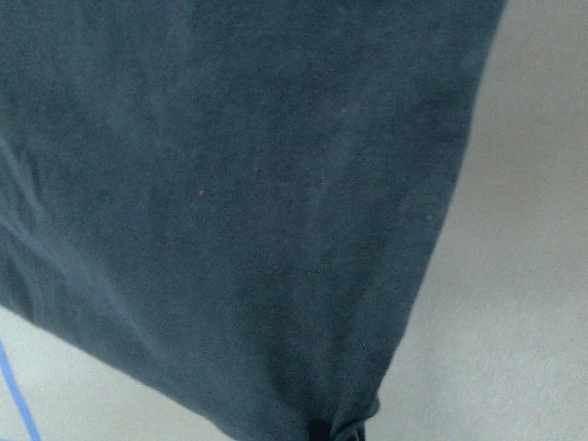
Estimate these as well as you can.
Operator: Is it more than 0.079 meters from the camera to pixel (558,297)?
Robot: yes
Operator: Depth reading at pixel (113,157)? Use a full sentence.
Robot: Looking through the camera, pixel (113,157) is about 0.213 meters away.
Operator: is pixel (107,48) nearer to camera compared to pixel (271,32)
Robot: no
Operator: Work out how far pixel (228,136) is from the camera's viewpoint. Use a full sentence.
Robot: The range from the camera to pixel (228,136) is 0.184 meters.
Operator: the depth at pixel (201,147)? Use a full sentence.
Robot: From the lens, pixel (201,147) is about 0.190 meters away.
Operator: Checking: how far is pixel (294,21) from my camera right now? Use a full sentence.
Robot: In camera coordinates, pixel (294,21) has a depth of 0.166 meters.
